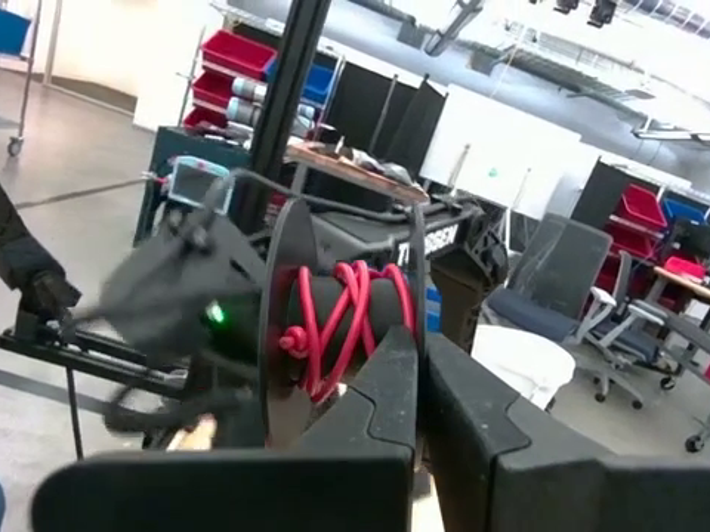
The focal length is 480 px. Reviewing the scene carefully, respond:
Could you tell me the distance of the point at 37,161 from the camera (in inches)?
150.06

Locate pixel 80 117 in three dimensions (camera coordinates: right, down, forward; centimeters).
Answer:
(-303.2, -164.5, 539.0)

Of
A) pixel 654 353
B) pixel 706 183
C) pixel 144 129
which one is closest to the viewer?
pixel 654 353

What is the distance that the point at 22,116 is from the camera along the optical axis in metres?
4.153

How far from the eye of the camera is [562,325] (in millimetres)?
2796

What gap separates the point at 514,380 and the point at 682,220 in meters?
3.623

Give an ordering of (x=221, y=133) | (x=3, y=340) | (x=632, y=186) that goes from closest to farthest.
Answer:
(x=3, y=340) → (x=221, y=133) → (x=632, y=186)

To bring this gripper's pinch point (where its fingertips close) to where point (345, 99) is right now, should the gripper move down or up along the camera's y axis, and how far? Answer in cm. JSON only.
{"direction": "up", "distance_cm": 152.4}

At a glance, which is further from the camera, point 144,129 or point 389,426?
point 144,129

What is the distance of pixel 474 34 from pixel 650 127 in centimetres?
218.3

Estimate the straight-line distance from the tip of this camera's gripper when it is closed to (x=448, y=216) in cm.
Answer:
35.1

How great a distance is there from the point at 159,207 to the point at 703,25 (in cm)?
448.2

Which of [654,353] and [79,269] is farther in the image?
[654,353]

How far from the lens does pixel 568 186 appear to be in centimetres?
484.1

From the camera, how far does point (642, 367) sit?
3.885m

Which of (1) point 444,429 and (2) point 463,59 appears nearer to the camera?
(1) point 444,429

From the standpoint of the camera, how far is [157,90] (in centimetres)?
536.1

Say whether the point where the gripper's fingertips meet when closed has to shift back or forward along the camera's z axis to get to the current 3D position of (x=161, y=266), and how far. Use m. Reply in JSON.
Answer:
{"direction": "forward", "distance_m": 0.132}

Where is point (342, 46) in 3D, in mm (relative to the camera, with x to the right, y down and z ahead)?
(-134, -2415, 5272)

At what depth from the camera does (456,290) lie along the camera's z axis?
0.545 metres

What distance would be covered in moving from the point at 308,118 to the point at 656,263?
2.946 m

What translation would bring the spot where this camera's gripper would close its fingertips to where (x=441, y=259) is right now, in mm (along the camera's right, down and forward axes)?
(81, -26, 415)

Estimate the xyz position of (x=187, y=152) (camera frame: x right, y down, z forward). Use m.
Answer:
(-0.802, -0.542, 2.323)

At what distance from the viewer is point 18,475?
4.446ft

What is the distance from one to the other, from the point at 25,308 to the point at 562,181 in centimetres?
500.8

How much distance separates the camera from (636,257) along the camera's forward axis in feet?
12.319

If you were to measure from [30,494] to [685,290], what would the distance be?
4142 millimetres
